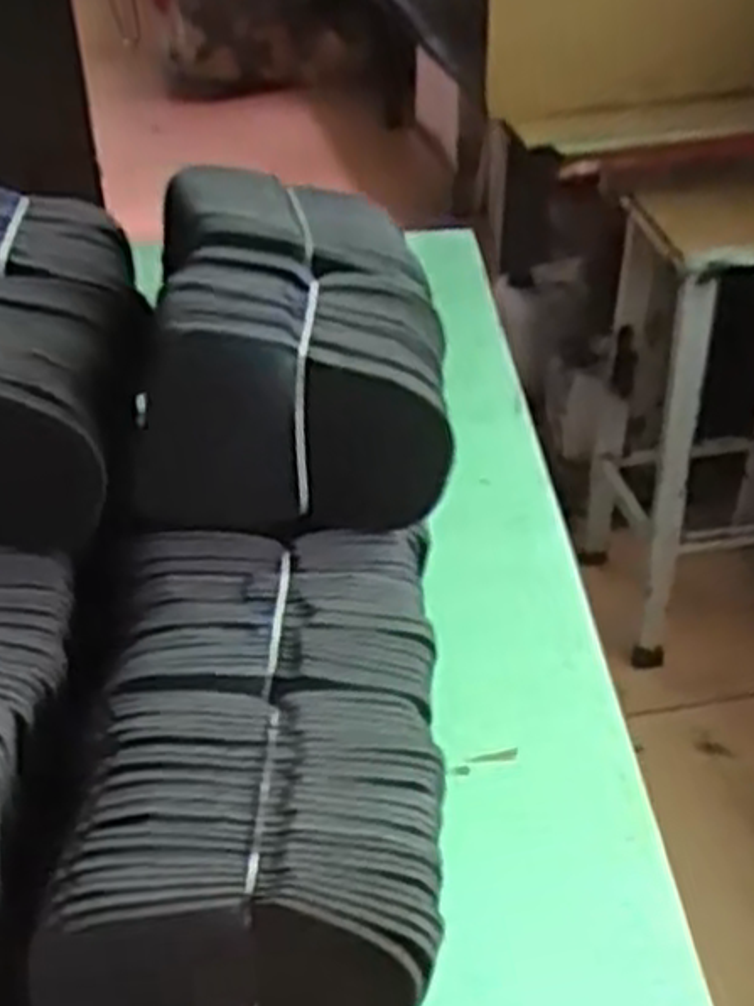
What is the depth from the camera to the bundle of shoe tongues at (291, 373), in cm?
66.1
